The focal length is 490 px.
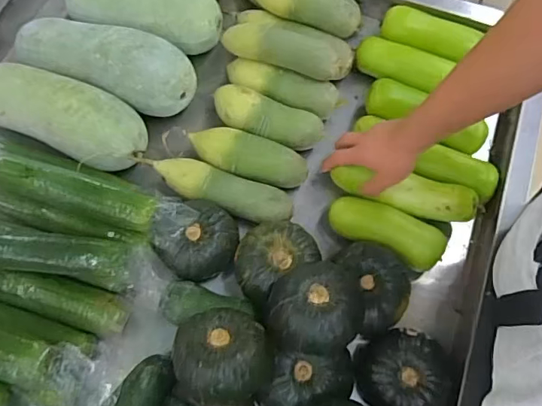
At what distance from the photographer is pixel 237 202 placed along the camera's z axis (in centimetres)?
66.3

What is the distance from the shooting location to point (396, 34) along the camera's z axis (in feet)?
2.516

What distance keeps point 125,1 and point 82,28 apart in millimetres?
74

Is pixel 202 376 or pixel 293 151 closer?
pixel 202 376

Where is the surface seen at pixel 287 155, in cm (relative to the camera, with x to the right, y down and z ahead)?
(2.3, -6.8, 68.8)

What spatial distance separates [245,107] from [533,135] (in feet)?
1.338

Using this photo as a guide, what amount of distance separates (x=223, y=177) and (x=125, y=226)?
14.5cm

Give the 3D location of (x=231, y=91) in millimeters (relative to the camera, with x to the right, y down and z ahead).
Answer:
(-57, -164, 716)

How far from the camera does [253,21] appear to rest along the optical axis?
73.0 centimetres

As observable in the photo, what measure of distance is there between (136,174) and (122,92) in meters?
0.119

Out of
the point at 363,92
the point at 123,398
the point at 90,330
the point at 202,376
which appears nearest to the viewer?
the point at 202,376

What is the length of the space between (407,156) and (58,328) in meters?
0.473

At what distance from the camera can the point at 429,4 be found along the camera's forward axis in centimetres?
76.8

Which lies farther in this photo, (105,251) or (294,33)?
(294,33)

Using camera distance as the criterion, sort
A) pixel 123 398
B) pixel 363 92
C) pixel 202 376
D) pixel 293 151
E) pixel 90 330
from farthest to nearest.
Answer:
pixel 363 92
pixel 293 151
pixel 90 330
pixel 123 398
pixel 202 376

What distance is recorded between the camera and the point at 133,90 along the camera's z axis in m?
0.685

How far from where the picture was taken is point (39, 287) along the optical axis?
2.027 feet

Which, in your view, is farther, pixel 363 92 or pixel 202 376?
pixel 363 92

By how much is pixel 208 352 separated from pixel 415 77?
0.506 meters

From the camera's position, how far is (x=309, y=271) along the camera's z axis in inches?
21.33

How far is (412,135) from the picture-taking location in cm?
54.5

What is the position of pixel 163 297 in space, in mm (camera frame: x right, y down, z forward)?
(-131, 116, 603)

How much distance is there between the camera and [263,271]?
1.972 ft
